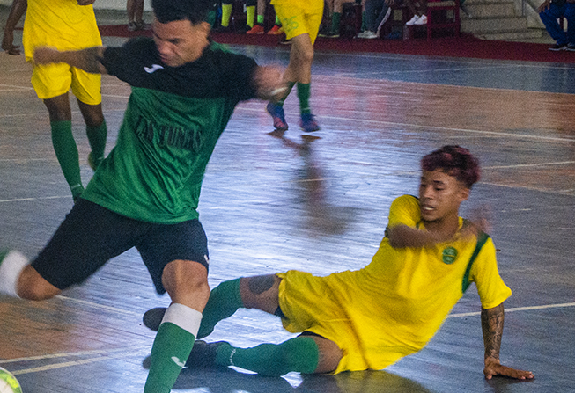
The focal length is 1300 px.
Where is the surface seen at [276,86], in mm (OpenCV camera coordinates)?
(-40, -380, 4473)

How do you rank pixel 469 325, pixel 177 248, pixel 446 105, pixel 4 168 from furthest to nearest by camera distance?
pixel 446 105
pixel 4 168
pixel 469 325
pixel 177 248

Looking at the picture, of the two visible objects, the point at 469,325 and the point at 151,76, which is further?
the point at 469,325

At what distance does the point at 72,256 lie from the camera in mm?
4570

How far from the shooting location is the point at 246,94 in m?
4.53

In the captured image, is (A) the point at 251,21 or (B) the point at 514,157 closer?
(B) the point at 514,157

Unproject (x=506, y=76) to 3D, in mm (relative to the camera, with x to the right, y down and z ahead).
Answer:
(3015, -1660, 17922)

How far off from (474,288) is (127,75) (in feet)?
8.26

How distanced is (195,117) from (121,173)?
0.34 meters

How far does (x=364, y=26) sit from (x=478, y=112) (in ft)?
38.5

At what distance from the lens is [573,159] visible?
10533 mm

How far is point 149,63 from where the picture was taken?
4.56 meters

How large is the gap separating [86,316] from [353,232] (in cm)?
225

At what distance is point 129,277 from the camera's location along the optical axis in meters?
6.60

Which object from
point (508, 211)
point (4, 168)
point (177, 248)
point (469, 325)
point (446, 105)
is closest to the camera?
point (177, 248)

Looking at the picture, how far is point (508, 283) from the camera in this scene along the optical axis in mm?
6458

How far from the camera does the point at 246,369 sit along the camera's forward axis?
5.03m

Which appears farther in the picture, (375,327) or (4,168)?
(4,168)

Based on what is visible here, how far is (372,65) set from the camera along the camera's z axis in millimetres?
19590

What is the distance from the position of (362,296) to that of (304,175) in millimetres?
4734

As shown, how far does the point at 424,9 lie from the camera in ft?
79.5

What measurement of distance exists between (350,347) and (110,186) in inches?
45.2

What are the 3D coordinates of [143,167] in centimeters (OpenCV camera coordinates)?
(-51, -10, 460)
